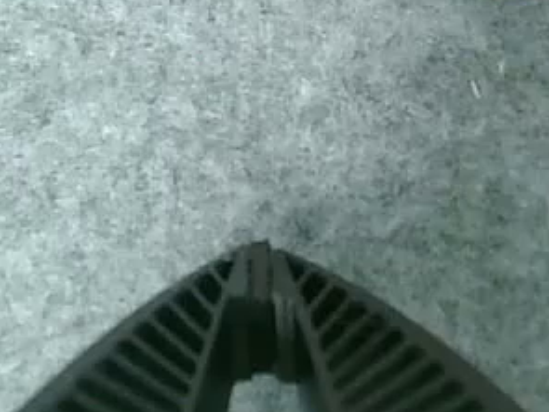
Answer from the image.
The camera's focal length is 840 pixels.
Input: Find the distance between the surface at <399, 219> and the surface at <82, 396>.
Output: Around 7.9 centimetres
Input: Depth to the surface at <307, 112>, please.
Output: Around 16.4 centimetres
Input: Work out how far the surface at <328, 73> is from the surface at <471, 254>.
Output: Around 4.5 centimetres
Input: Could you estimate how far the surface at <399, 219> is from the camera?
Output: Around 16.0 centimetres
Input: More than 20 centimetres between the camera and the surface at <82, 396>?
Output: No
Input: What's the range from the camera to the surface at <252, 170>?
Output: Around 16.2 centimetres
Input: please estimate depth for the surface at <328, 73>
Output: Around 16.5 centimetres
